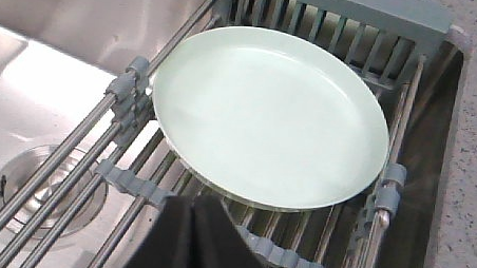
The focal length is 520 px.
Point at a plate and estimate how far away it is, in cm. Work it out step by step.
Position in the image: (271, 120)
Edges: (169, 55), (369, 182)
Apparent size = sqrt((369 - 169)**2 + (182 - 55)**2) = 237 px
Actual size ~ 17.0 cm
Distance = focal length * actual size / apparent size = 520 * 17.0 / 237 = 37.3 cm
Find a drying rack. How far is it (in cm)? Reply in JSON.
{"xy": [383, 31], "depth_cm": 41.4}
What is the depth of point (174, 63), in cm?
39.5
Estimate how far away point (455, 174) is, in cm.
31.2
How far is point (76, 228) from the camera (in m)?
0.503
